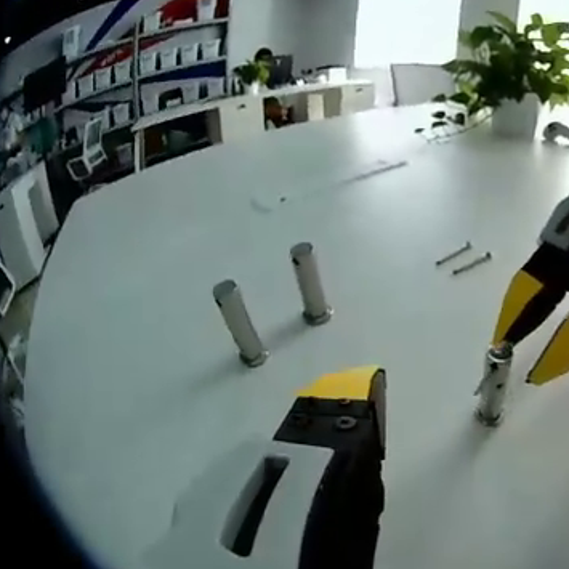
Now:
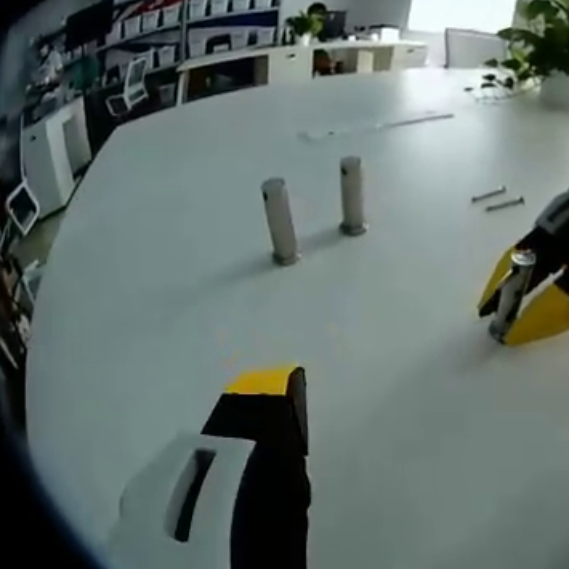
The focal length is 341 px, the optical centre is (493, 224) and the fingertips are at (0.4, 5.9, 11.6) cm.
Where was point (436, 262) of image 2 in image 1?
[409, 343]
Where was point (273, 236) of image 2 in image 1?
[235, 338]
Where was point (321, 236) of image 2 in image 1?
[287, 326]
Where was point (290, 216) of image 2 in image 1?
[249, 318]
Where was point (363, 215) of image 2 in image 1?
[324, 301]
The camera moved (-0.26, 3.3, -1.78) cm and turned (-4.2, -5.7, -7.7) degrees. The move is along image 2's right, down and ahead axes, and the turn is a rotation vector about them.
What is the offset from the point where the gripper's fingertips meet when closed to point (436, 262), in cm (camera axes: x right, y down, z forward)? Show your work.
Match in image 1: (409, 343)
Lens distortion: too large to triangulate
Depth ≈ 26.7 cm
Right of the camera = (x - centre x) × depth / focal length = (436 - 493) × 26.7 / 341 = -4.5 cm
Down from the camera = (y - centre y) × depth / focal length = (262 - 224) × 26.7 / 341 = 3.0 cm
From the fingertips = (right, down, depth) - fingertips = (-4.5, 3.0, 26.7) - (0.4, 5.9, 11.6) = (-4.9, -2.9, 15.1) cm
Is that point where the fingertips would close? no
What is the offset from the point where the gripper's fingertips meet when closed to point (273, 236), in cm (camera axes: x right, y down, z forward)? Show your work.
Match in image 1: (235, 338)
Lens distortion: too large to triangulate
Depth ≈ 21.5 cm
Right of the camera ≈ -16.3 cm
Down from the camera ≈ 0.9 cm
From the fingertips = (right, down, depth) - fingertips = (-16.3, 0.9, 21.5) - (0.4, 5.9, 11.6) = (-16.7, -5.0, 9.9) cm
Is that point where the fingertips would close? no
